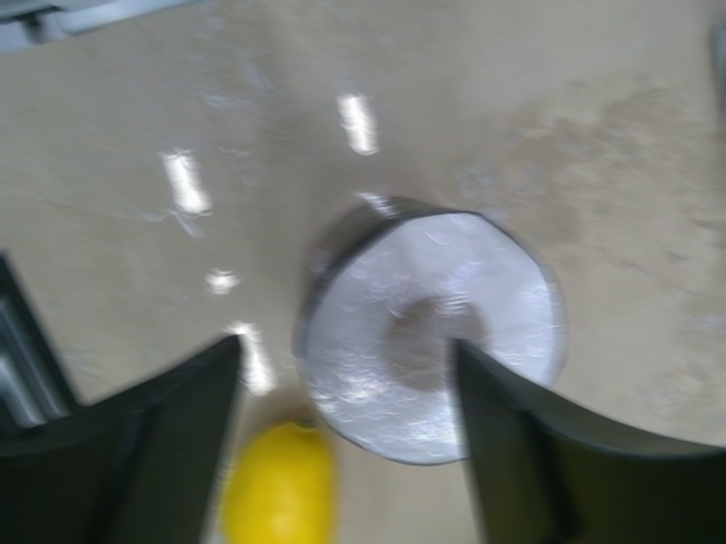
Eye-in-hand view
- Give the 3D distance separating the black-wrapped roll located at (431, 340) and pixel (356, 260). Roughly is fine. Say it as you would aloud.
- Forty-one millimetres.
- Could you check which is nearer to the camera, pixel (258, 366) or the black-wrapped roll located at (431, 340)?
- The black-wrapped roll located at (431, 340).
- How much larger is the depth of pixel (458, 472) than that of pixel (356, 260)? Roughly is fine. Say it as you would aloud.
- One hundred forty-five millimetres.
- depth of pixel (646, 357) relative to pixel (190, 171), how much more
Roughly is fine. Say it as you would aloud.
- Sixty-six millimetres.
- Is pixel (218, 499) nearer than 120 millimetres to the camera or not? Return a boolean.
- False
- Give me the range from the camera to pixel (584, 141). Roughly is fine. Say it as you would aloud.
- Two hundred sixty-three millimetres.
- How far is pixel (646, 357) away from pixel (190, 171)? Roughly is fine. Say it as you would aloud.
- Three hundred fourteen millimetres.
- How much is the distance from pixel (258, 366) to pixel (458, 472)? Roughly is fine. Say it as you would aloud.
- One hundred fifty-four millimetres.
